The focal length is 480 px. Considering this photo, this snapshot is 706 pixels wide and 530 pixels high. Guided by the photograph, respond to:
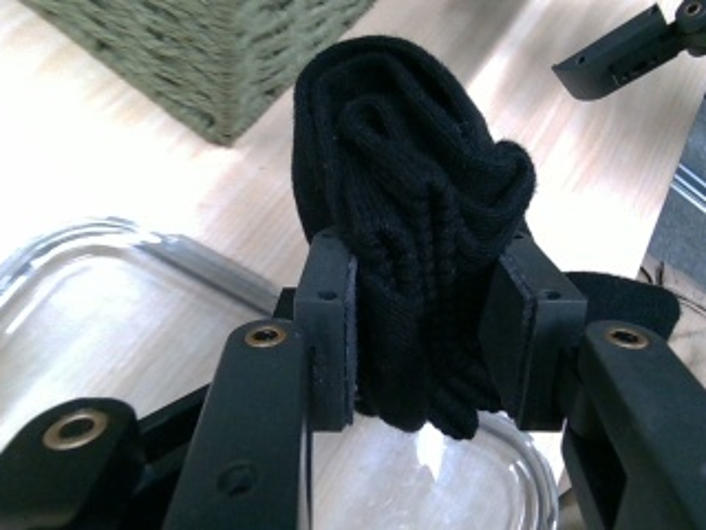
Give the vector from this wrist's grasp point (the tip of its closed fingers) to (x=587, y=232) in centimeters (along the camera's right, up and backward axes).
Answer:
(9.3, 2.2, -10.7)

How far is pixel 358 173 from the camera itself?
3.62 inches

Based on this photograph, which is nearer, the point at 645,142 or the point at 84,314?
the point at 84,314

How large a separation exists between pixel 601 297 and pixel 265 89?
0.146m

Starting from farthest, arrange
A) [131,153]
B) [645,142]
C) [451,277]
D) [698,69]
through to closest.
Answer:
[698,69], [645,142], [131,153], [451,277]

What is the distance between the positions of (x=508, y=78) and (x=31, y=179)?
0.705 feet

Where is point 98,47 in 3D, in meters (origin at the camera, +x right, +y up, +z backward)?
(-0.096, 0.082, -0.185)

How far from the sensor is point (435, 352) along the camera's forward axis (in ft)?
0.309

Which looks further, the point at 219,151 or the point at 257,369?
the point at 219,151

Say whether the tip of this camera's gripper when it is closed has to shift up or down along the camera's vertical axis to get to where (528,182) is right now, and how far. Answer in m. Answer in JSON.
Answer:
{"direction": "up", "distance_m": 0.023}

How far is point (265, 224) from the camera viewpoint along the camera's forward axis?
185 millimetres

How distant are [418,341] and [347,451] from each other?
8.8 cm

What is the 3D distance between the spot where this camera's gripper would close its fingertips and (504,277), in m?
0.028

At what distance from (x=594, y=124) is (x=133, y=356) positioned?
0.240 metres

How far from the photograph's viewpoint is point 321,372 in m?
0.080

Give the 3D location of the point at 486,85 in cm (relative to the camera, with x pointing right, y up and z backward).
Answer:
(6.8, 9.1, -23.6)

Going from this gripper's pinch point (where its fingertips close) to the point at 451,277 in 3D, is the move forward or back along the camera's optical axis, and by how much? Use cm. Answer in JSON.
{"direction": "back", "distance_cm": 2.1}

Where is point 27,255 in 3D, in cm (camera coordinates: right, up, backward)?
(-10.7, 0.3, -16.4)

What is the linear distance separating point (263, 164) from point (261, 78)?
33mm

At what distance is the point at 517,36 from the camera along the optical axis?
0.254 meters

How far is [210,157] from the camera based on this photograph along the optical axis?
19.0cm

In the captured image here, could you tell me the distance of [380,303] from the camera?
0.089 m

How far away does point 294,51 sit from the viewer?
0.187 metres

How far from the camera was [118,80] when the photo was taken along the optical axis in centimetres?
19.3

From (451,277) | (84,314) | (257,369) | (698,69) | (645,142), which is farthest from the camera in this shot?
(698,69)

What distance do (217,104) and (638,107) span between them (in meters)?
0.227

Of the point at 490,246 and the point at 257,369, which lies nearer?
the point at 257,369
